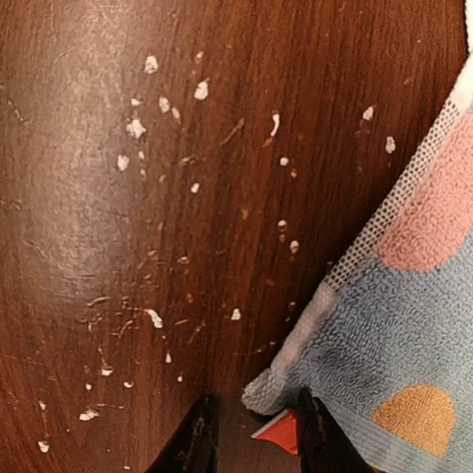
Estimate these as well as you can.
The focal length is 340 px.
Seen in the photo, is the orange tag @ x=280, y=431 positioned left or right of the towel @ x=427, y=342?
A: left B: right
-> A
As seen in this image, should the gripper go up or down to move away from the towel @ x=427, y=342?
A: down B: up
-> A
In this photo, would you say the towel @ x=427, y=342 is down or up from the orange tag?
A: up B: down
-> A
